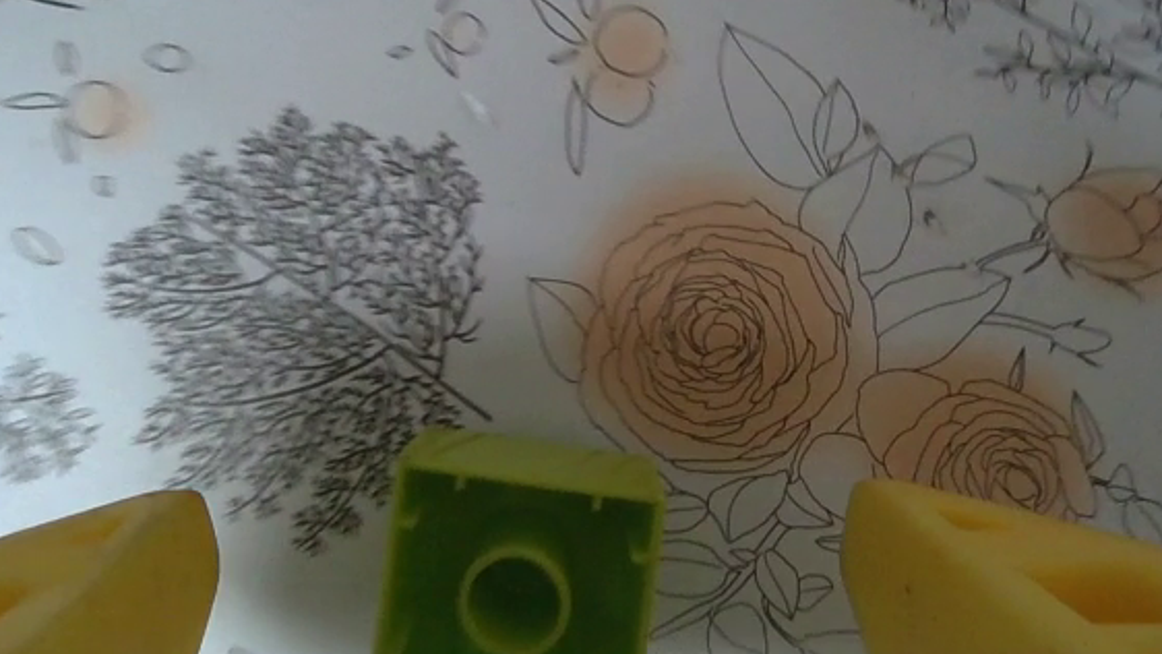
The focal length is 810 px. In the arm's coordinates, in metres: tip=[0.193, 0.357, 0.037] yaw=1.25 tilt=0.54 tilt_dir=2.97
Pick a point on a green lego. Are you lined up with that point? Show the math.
Green lego: pixel (515, 549)
Where the gripper would land: (533, 516)
Error right in the image ≈ -0.001 m
Error up in the image ≈ -0.003 m
Image right, in the arm's axes = (cos(yaw), sin(yaw)) = (cos(1.25), sin(1.25)) = (0.315, 0.949)
Image up, in the arm's axes = (-sin(yaw), cos(yaw)) = (-0.949, 0.315)
Move = error right × image right + error up × image up = -0.001 × (0.315, 0.949) + (-0.003) × (-0.949, 0.315) = (0.003, -0.002) m
New position = tip + move = (0.193, 0.357) + (0.003, -0.002) = (0.196, 0.355) m
Distance to move = √(0.003² + (-0.002)²) = 0.004 m
Lined up (within 0.02 m)? 0.004 < 0.02, so yes
